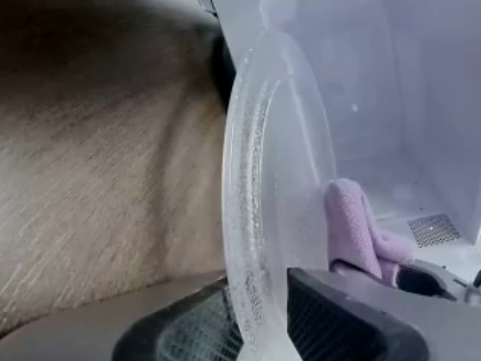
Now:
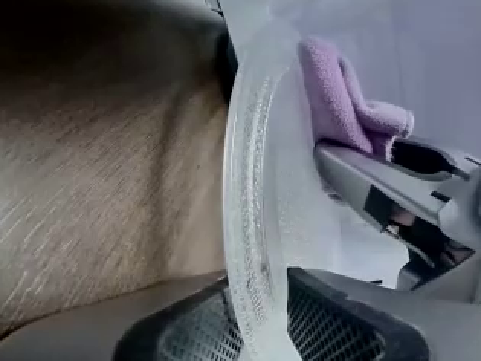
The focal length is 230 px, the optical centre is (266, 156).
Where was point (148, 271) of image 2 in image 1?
[144, 268]
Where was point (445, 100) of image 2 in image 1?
[443, 97]
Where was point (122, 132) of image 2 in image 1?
[117, 130]
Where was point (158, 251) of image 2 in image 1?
[153, 248]
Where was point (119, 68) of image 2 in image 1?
[114, 67]
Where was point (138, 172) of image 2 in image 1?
[133, 169]
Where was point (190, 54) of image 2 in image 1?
[185, 55]
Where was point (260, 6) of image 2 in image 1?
[253, 6]
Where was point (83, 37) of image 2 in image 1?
[78, 38]
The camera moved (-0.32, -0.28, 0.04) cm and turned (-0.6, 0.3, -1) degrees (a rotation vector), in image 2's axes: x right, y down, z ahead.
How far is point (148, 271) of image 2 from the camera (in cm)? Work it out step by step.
Same point in image 1: (144, 268)
Lens distortion: too large to triangulate
Depth ≈ 7.7 cm
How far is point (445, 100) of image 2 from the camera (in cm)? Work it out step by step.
Same point in image 1: (443, 97)
Lens distortion: too large to triangulate
Depth ≈ 26.9 cm
